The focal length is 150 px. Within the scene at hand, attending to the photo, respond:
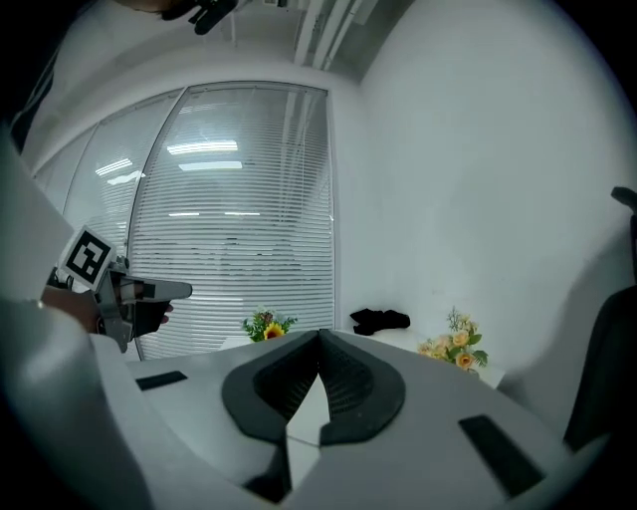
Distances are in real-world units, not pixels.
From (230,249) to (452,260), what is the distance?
2.960 feet

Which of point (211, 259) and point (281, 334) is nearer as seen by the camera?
point (281, 334)

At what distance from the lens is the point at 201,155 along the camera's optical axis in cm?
60.2

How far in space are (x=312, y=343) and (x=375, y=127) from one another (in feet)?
3.977

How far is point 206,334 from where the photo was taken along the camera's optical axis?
558mm

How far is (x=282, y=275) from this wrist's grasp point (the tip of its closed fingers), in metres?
0.597

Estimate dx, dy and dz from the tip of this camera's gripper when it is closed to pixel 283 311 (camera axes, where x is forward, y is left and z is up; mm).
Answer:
(558, 157, -209)

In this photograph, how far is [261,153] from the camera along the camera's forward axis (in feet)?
2.272

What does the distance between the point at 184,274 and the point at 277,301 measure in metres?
0.459

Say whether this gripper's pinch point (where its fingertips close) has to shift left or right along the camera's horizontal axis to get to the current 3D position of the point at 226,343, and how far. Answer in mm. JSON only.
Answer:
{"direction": "left", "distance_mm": 372}

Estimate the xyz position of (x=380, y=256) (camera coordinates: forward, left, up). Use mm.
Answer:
(783, -339, -9)

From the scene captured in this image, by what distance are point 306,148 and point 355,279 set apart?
781 millimetres

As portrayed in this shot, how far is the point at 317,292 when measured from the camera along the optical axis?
0.714m

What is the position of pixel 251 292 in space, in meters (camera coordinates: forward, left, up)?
(0.635, 0.304, -0.169)

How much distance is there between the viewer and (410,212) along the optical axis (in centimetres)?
62.0

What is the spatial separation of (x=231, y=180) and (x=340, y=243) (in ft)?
2.079

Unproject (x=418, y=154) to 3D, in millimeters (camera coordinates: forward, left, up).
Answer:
(533, -453, 454)

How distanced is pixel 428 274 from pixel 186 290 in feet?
2.447

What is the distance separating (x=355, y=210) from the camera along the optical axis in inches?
30.09

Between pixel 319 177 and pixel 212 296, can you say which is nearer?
pixel 212 296

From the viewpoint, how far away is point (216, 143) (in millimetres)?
626

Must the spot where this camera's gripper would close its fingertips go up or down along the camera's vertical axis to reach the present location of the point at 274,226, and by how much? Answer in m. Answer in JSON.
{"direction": "up", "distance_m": 0.187}

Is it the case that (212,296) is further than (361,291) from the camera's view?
No

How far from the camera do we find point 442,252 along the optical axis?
0.475 m

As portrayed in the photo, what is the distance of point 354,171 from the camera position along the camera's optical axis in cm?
78.7
